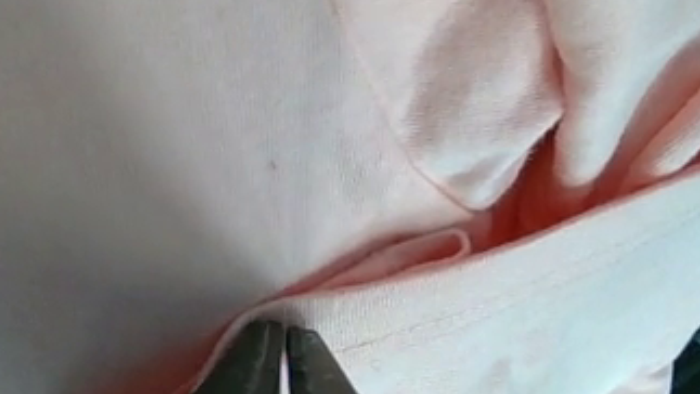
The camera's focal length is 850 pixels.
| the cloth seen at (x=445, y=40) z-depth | 12 cm |
